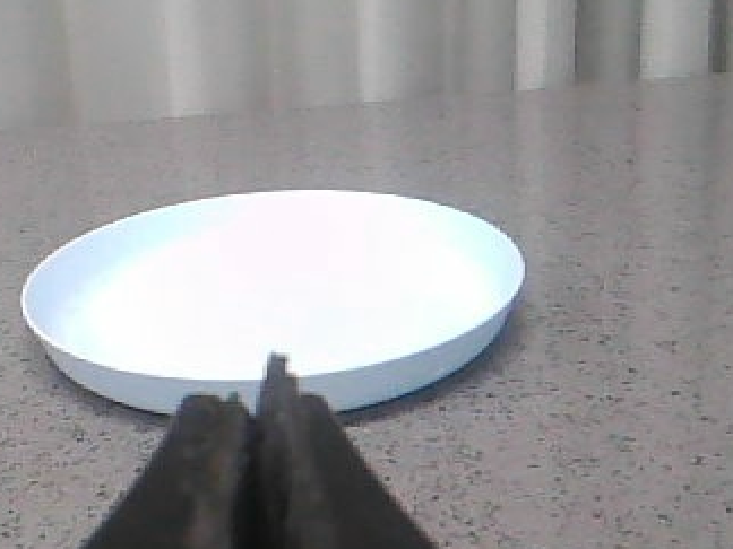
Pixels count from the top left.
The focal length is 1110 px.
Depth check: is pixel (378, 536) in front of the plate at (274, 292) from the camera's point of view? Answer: Yep.
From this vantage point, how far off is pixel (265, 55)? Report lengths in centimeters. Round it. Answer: Approximately 75 cm.
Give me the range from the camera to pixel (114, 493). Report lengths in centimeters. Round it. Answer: Approximately 31 cm.
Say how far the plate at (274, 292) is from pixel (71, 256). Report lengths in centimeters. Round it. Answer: Approximately 8 cm.
